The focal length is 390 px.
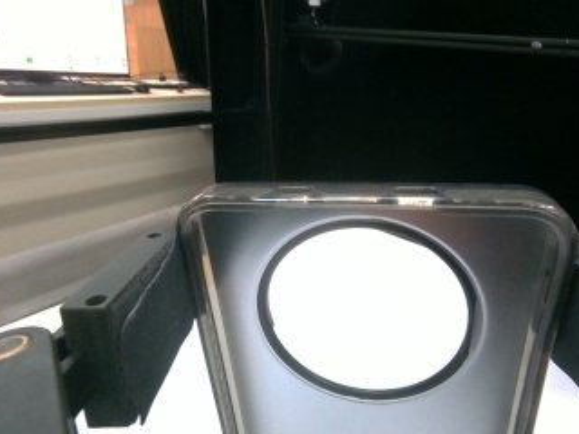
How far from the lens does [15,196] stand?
53.64 inches

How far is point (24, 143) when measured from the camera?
1.34 metres

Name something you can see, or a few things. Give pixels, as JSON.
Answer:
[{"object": "phone case", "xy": [379, 317]}]

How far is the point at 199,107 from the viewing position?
1.50 meters

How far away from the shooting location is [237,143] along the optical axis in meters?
1.52

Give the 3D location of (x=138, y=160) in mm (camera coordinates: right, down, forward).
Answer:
(-627, -239, 1693)

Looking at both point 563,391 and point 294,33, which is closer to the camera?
point 563,391

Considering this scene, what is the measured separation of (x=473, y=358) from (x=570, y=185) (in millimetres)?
1262

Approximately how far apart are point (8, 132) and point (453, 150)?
1.24 m

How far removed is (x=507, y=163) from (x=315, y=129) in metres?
0.74

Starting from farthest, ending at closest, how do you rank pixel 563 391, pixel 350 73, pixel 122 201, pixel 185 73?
pixel 185 73 → pixel 122 201 → pixel 350 73 → pixel 563 391

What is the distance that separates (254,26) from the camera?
143.5cm

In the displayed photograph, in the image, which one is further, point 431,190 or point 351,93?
point 351,93

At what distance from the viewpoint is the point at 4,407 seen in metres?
0.05

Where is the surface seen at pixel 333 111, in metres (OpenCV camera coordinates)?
(0.178, -0.418, 1.541)

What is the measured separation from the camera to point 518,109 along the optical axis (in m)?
1.11

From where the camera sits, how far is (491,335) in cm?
8.1

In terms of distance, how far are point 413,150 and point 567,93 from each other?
48.7 centimetres
